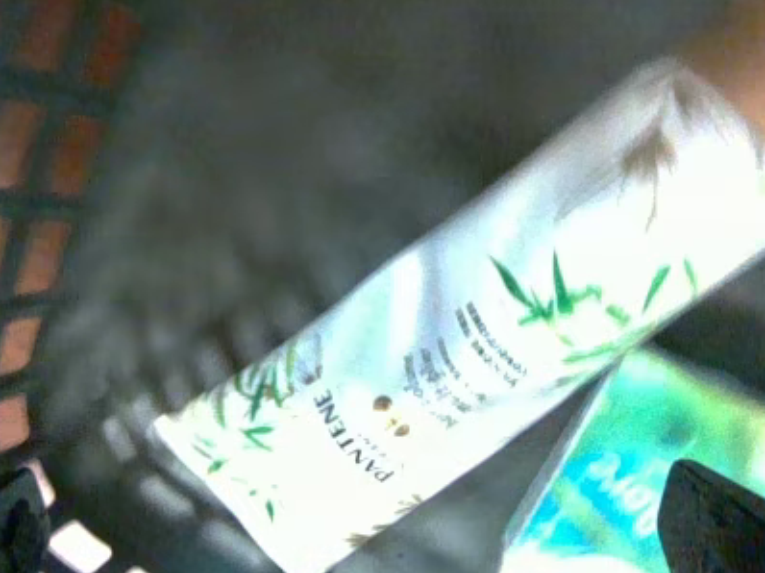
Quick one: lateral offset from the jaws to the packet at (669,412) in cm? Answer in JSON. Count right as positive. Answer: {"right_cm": 7.4}
